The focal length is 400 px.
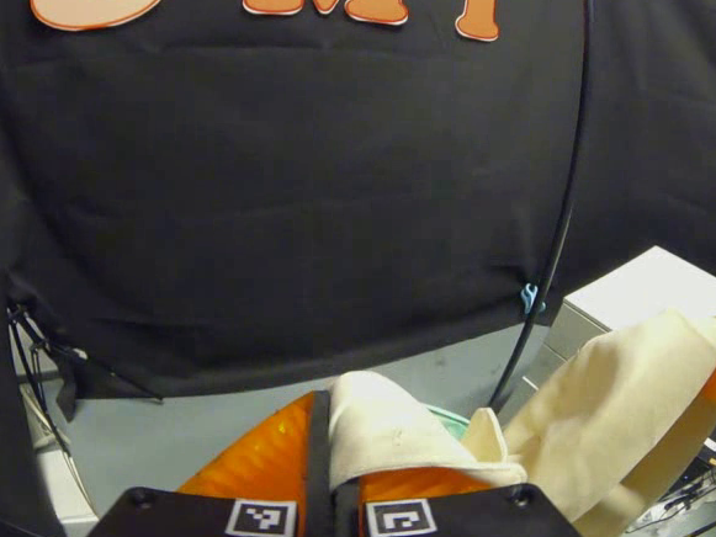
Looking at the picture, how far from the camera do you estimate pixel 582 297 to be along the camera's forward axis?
0.690 metres

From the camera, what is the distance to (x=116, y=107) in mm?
536

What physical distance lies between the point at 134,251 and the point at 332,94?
0.533 meters

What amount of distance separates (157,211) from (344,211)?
39.1 centimetres

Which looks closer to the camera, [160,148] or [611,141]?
[160,148]

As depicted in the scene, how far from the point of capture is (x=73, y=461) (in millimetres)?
728

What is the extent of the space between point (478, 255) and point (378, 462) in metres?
1.049

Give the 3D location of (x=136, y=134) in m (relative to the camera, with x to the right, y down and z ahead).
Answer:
(-0.394, -0.258, 0.580)

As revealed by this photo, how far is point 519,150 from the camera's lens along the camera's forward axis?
3.032 feet

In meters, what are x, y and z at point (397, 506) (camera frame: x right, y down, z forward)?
(0.010, 0.062, 0.074)

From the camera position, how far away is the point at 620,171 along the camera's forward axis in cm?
80.2

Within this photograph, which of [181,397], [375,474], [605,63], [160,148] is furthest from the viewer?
[181,397]

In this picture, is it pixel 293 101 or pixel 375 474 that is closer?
pixel 375 474

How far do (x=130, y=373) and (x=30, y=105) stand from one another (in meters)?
0.780

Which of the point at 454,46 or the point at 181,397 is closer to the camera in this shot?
the point at 454,46

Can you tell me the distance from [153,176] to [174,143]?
0.271 ft

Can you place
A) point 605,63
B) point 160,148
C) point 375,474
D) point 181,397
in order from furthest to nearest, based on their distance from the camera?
point 181,397
point 605,63
point 160,148
point 375,474

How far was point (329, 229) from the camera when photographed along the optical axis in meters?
0.850

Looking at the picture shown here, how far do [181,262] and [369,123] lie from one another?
0.506 meters

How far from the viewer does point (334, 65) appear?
0.643 meters

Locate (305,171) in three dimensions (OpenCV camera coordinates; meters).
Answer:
(-0.104, -0.215, 0.749)

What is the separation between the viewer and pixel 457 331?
1277 mm

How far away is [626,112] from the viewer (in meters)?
0.748
